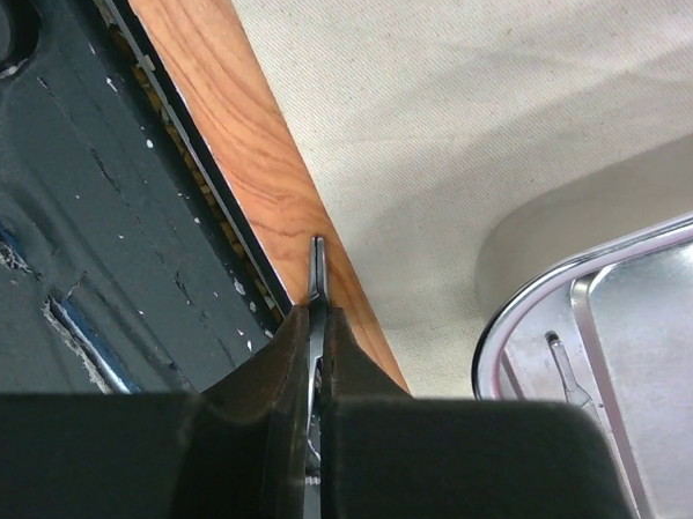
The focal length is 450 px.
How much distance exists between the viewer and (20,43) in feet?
0.36

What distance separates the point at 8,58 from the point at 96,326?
8.7 centimetres

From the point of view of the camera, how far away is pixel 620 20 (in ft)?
0.34

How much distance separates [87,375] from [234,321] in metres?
0.07

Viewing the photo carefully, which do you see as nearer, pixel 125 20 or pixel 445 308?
pixel 125 20

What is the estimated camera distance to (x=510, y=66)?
0.356 ft

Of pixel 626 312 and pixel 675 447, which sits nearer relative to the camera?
pixel 626 312

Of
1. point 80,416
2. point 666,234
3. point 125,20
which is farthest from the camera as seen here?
point 125,20

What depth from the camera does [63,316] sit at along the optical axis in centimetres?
15.5

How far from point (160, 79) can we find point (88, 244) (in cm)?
5.8

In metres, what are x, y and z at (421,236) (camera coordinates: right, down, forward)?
(0.022, -0.007, 0.131)

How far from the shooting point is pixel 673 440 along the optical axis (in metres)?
0.16

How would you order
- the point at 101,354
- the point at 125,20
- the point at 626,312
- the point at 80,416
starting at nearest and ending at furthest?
the point at 80,416, the point at 125,20, the point at 626,312, the point at 101,354

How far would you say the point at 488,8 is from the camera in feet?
0.34

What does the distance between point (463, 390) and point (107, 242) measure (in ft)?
0.42

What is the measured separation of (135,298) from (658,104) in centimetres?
16.1

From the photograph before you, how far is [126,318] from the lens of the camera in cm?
15.5

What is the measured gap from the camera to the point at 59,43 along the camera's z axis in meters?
0.11

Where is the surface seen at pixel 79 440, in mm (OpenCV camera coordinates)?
(-19, 13, 31)

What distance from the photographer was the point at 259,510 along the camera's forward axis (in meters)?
0.06

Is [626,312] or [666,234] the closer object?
[666,234]

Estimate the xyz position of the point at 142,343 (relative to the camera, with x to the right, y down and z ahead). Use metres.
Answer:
(-0.073, 0.030, 0.160)

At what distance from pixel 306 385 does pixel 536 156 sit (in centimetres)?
8.3
